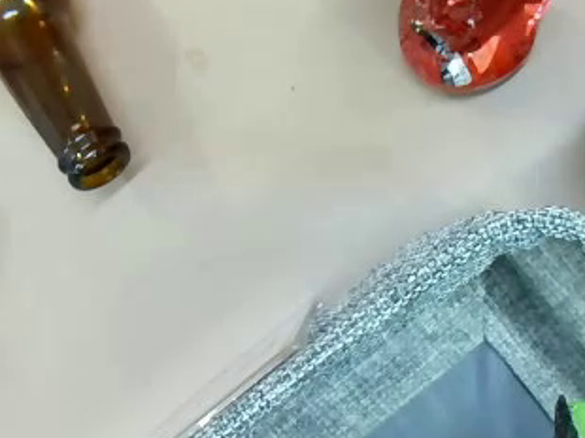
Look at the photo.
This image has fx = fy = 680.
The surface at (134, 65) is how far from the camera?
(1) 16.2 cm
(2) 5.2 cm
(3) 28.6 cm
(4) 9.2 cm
3
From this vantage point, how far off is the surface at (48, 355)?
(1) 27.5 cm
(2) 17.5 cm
1
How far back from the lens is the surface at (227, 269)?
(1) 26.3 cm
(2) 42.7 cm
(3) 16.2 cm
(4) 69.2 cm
1
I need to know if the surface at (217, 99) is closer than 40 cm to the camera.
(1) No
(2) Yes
2
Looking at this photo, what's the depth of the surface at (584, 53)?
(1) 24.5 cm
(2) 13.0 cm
1
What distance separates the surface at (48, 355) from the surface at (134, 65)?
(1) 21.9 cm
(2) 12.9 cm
2
